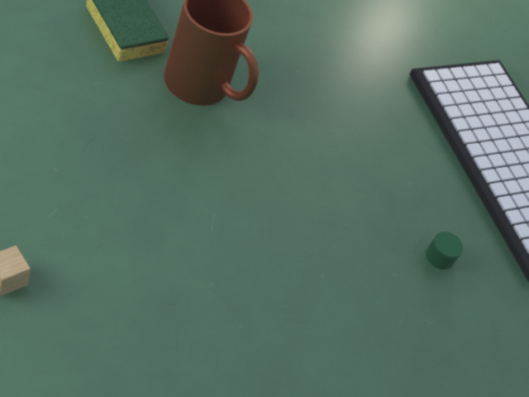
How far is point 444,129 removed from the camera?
119.6 cm

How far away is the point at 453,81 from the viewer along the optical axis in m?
1.24

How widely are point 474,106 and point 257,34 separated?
0.27 meters

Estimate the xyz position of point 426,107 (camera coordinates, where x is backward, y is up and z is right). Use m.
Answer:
(-1.222, 0.108, 0.191)

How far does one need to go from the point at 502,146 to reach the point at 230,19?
0.35 metres

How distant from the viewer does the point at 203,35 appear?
1.05 m

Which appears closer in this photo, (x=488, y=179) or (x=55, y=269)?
(x=55, y=269)

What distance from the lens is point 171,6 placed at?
1.21 m

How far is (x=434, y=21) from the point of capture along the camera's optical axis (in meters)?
1.32

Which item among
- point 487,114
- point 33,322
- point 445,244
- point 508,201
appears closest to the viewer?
point 33,322

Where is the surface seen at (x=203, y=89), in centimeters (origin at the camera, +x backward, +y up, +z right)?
(-110.7, 11.6, -6.5)

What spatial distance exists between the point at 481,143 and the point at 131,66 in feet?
1.33

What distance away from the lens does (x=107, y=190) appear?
102.4cm

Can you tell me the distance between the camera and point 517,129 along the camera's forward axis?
3.987 feet

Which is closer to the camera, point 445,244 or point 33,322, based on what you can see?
point 33,322

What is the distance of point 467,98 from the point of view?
1.23 metres

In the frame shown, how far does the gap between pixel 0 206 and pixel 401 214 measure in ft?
1.37
